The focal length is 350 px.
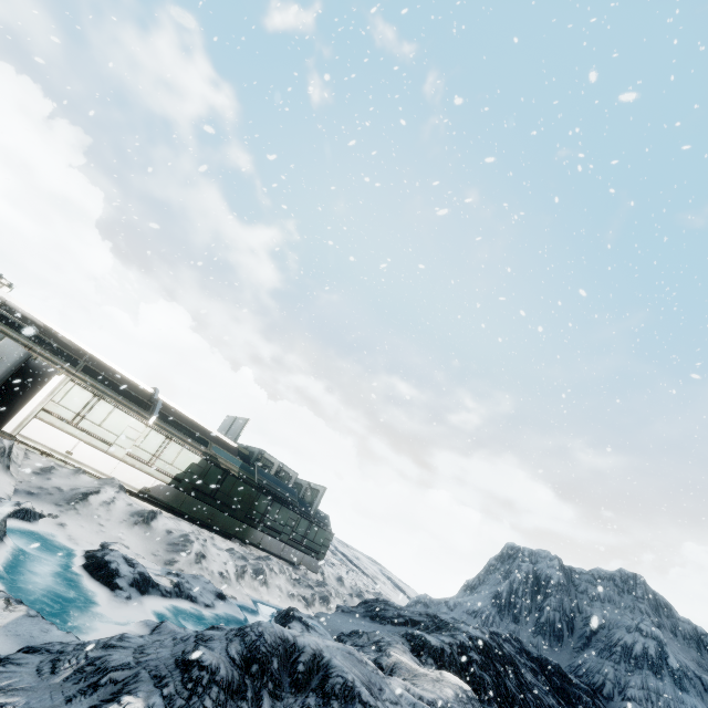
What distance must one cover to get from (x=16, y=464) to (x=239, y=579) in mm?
8809

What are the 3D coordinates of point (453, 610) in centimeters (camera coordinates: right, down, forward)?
(857, 2216, 3062)

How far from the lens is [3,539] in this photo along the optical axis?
282 inches

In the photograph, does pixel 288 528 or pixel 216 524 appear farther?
pixel 288 528

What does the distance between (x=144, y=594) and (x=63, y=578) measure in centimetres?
166

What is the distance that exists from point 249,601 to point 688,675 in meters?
29.7

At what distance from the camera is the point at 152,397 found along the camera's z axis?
18812 millimetres

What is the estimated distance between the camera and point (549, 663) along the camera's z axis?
19.9 meters

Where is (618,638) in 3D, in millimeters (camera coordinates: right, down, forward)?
(17553, 18872, 23453)

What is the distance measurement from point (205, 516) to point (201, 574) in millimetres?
6762

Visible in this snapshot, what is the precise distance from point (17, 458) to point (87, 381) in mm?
4005

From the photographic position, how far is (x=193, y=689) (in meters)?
3.53

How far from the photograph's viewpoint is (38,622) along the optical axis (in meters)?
4.81

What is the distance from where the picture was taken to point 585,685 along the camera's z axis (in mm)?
21719

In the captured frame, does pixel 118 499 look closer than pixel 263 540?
Yes

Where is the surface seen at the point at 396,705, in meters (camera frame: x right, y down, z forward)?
(0.56, 4.58, 4.61)

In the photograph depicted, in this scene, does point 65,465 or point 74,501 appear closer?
point 74,501

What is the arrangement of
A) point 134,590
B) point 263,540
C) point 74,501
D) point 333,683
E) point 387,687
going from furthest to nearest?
point 263,540
point 74,501
point 134,590
point 387,687
point 333,683

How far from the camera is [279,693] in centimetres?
394

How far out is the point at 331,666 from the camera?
452 centimetres

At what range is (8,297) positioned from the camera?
15570mm

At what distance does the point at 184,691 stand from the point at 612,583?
3932 cm

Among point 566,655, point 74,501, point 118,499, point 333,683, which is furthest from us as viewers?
point 566,655
